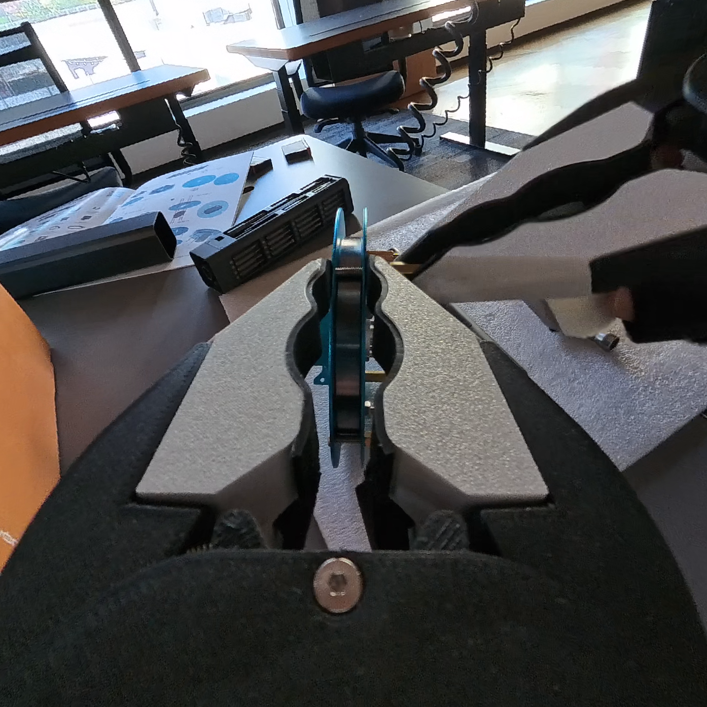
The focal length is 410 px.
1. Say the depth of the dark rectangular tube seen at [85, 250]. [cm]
39.8 cm
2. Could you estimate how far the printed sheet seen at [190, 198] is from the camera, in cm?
52.4 cm
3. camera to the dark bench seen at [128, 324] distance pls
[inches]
14.1 in
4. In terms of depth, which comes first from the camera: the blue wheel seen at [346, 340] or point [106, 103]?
the blue wheel seen at [346, 340]
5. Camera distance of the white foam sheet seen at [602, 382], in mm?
224 mm
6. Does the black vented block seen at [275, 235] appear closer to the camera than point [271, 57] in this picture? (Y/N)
Y
